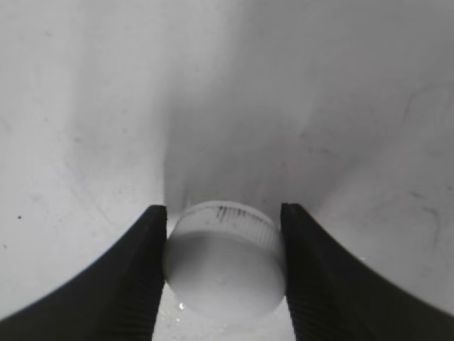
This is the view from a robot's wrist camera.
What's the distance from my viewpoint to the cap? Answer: 10.3 centimeters
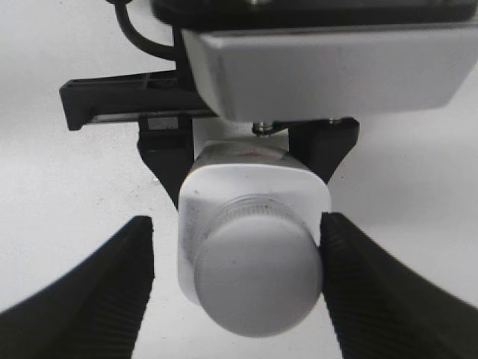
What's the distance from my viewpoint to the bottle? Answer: 12.8 centimeters
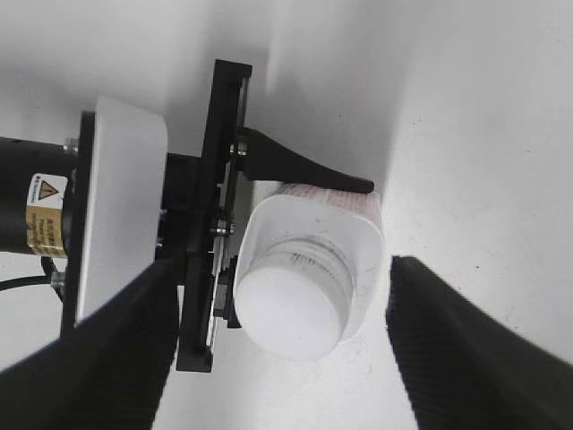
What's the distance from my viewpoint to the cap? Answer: 14.4 centimeters
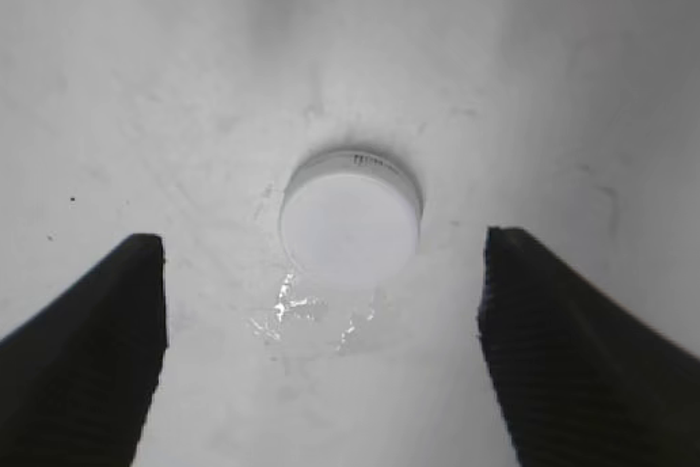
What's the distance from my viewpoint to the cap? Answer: 18.2 centimeters
